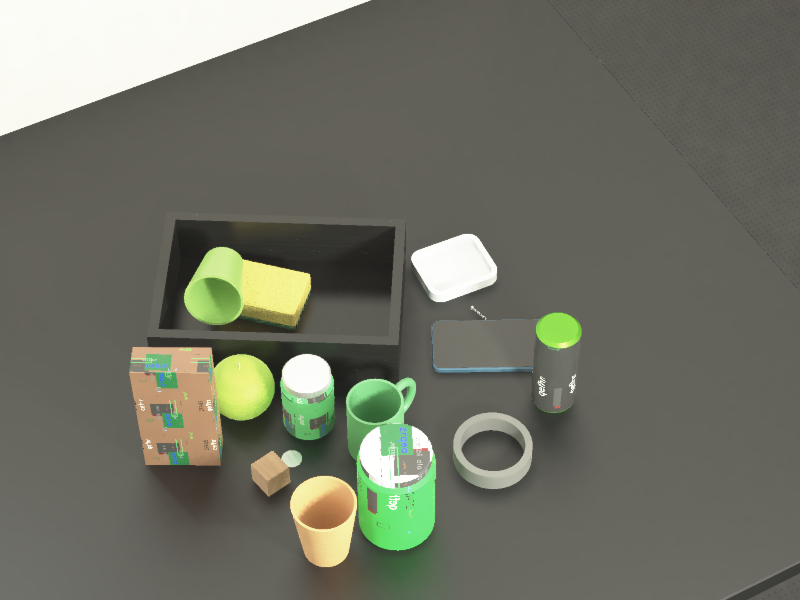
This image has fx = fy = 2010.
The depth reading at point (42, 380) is 8.0 ft.
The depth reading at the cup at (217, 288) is 8.2 ft.
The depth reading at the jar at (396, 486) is 7.2 ft.
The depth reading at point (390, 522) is 7.4 ft.
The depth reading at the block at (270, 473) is 7.6 ft.
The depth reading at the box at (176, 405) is 7.5 ft.
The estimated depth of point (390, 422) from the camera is 7.6 ft.
